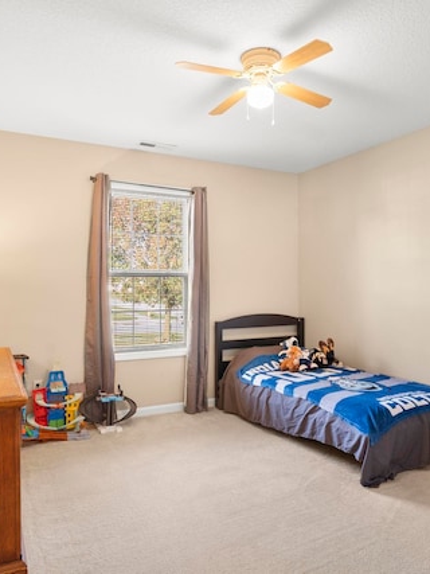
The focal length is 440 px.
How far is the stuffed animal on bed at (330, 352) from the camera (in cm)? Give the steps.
Opposite edges: (328, 337), (336, 366)
Real span ≈ 30.5 cm
Apparent span = √((336 - 328)² + (366 - 337)²) = 30 px
Depth = focal length · real span / apparent span = 440 · 30.5 / 30 = 447.3 cm
